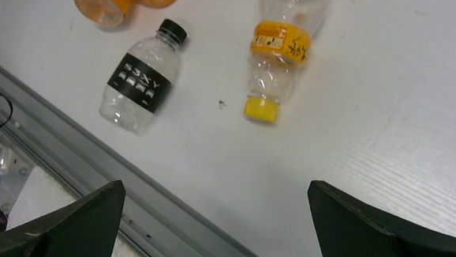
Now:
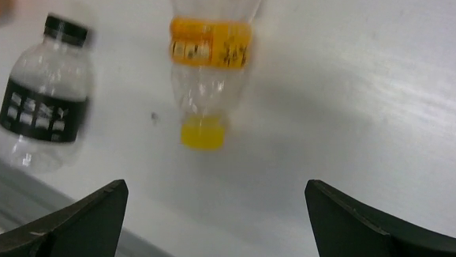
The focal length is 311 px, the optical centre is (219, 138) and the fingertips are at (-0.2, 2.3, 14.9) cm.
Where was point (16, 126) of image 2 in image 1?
[121, 86]
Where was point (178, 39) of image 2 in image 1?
[261, 34]
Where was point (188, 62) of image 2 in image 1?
[265, 48]
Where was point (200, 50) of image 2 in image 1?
[276, 41]
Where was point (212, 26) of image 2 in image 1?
[287, 27]
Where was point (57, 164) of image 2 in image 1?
[136, 128]
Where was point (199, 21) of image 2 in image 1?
[278, 23]
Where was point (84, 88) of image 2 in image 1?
[173, 75]
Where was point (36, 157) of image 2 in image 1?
[125, 116]
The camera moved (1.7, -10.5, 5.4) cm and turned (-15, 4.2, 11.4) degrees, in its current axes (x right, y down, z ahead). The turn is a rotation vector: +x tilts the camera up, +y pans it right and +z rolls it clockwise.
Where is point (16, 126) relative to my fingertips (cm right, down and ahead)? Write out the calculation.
In image 1: (121, 86)
Lens distortion: small
Without the rotation = (121, 86) rotated by (15, -4.2, -11.4) degrees = (69, 20)
Parallax in y = 20 - 126 = -106 px
Pixels from centre = 20 - 138 = -118 px
Depth = (focal length · move down - pixels from centre · move ahead) / parallax = (311 · (-10.5) - (-118) · 5.4) / (-106) = (-3265.5 - (-637.2)) / (-106) = -2628.3 / (-106) = 24.8 cm
Right of the camera = (x - centre x) · depth / focal length = (16 - 219) · 24.8 / 311 = -16.2 cm
Down from the camera = (y - centre y) · depth / focal length = (126 - 138) · 24.8 / 311 = -1.0 cm
From the fingertips = (right, down, depth) - fingertips = (-16.2, -1.0, 24.8) - (-0.2, 2.3, 14.9) = (-16.0, -3.3, 9.9) cm
Between the fingers? no
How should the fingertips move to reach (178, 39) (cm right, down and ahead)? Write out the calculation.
In image 1: (261, 34)
Lens distortion: small
Without the rotation = (261, 34) rotated by (15, -4.2, -11.4) degrees = (209, -72)
Parallax in y = -72 - 39 = -111 px
Pixels from centre = -72 - 138 = -210 px
Depth = (focal length · move down - pixels from centre · move ahead) / parallax = (311 · (-10.5) - (-210) · 5.4) / (-111) = (-3265.5 - (-1134)) / (-111) = -2131.5 / (-111) = 19.2 cm
Right of the camera = (x - centre x) · depth / focal length = (178 - 219) · 19.2 / 311 = -2.5 cm
Down from the camera = (y - centre y) · depth / focal length = (39 - 138) · 19.2 / 311 = -6.1 cm
From the fingertips = (right, down, depth) - fingertips = (-2.5, -6.1, 19.2) - (-0.2, 2.3, 14.9) = (-2.3, -8.4, 4.3) cm
Between the fingers? no
